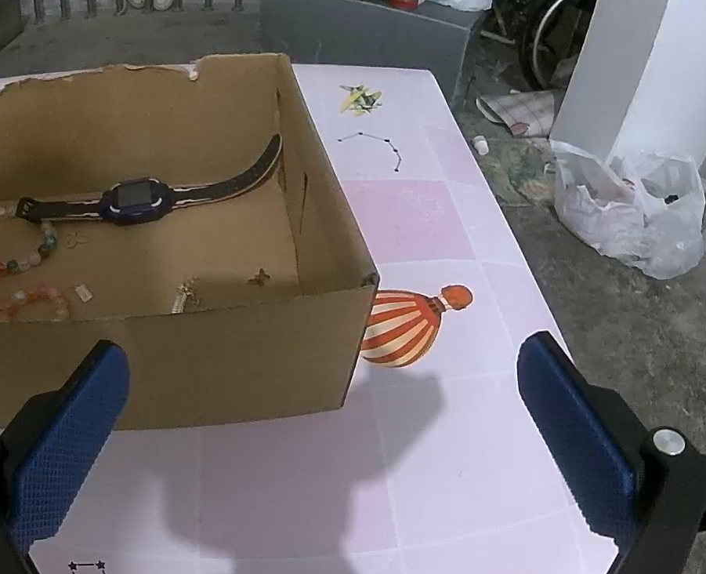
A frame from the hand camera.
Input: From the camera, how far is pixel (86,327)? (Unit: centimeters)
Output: Approx. 16 cm
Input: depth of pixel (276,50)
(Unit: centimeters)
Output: Approx. 116 cm
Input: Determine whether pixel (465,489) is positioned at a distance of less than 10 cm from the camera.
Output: No
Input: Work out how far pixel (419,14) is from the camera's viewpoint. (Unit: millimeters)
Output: Approx. 974 mm
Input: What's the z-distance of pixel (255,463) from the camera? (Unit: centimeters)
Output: Approx. 24 cm
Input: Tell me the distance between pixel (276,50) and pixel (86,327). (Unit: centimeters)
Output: Approx. 120 cm
